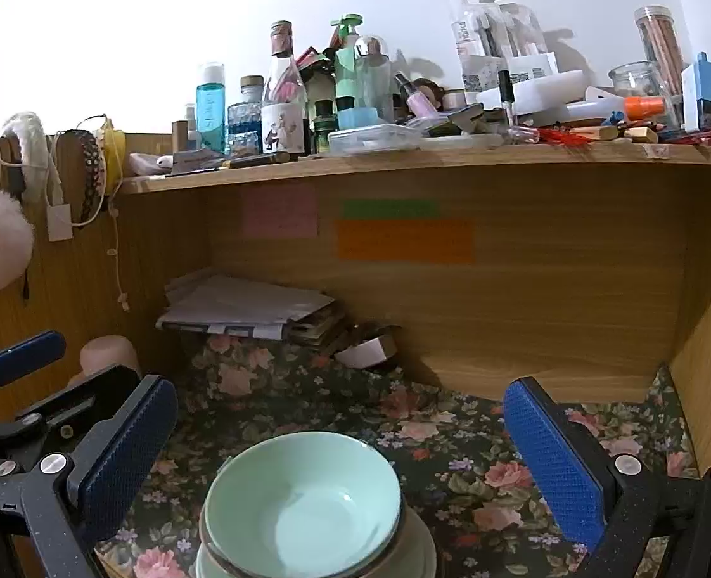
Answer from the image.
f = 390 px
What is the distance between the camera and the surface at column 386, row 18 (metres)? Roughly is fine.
It's 0.49 m away.
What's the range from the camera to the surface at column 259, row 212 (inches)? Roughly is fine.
25 in.
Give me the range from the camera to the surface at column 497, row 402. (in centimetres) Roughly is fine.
Roughly 55 cm from the viewpoint.
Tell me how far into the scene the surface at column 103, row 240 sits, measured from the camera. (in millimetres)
The camera is 473 mm from the surface at column 103, row 240.
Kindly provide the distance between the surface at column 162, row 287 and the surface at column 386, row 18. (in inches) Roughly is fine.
Approximately 22 in.
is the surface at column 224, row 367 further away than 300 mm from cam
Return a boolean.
True
